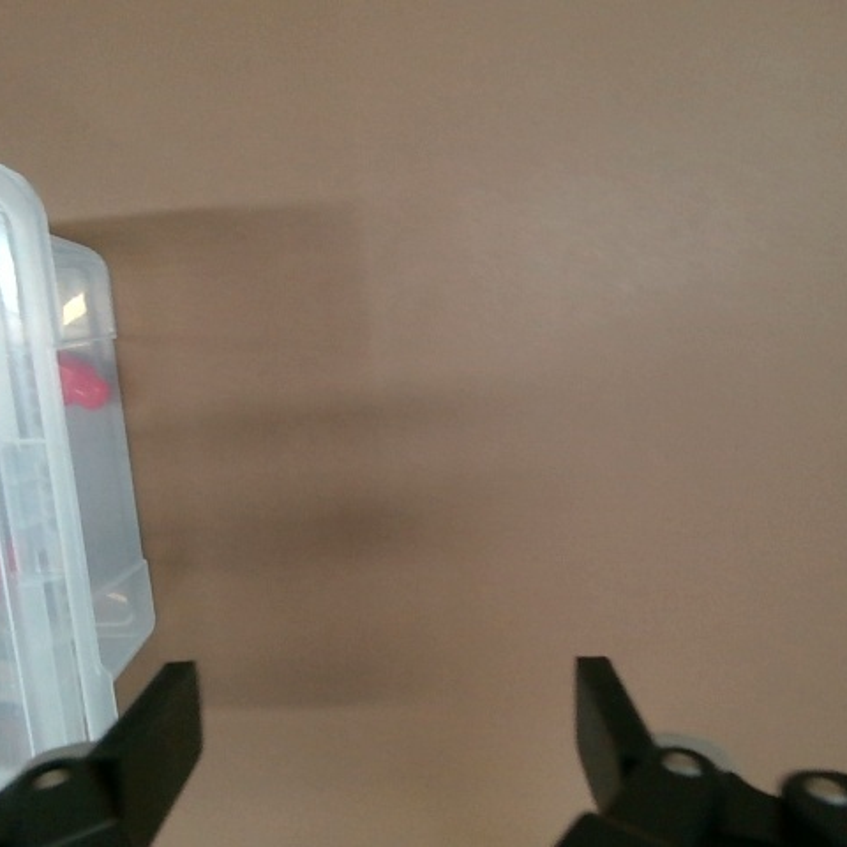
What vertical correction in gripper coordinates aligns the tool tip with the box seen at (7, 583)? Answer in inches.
Shift 2.5 in down.
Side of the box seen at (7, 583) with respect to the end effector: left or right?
Looks like left.
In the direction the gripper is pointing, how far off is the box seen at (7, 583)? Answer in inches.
Looks like 9.6 in.
